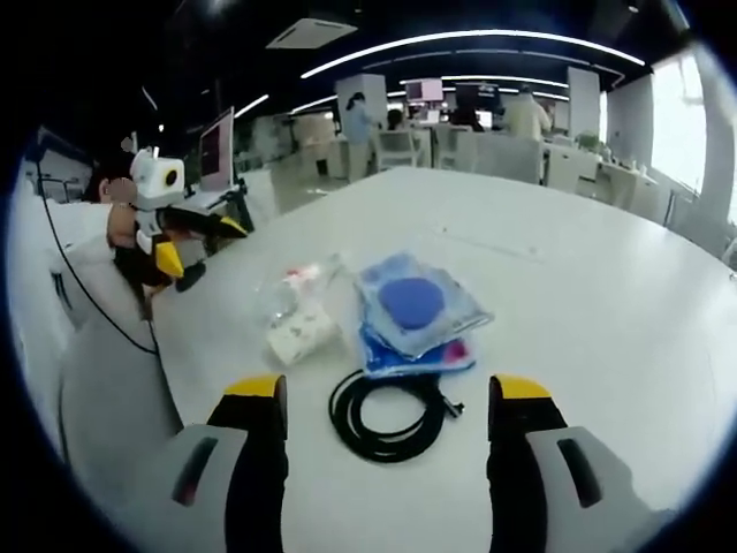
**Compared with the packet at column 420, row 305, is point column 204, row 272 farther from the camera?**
Yes.

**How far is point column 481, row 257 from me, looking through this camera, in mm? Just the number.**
427

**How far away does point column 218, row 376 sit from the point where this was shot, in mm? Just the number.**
261

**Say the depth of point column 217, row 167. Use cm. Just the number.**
59.7

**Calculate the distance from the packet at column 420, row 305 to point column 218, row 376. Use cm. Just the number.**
29.9

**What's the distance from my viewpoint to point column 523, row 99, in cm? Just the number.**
176.5

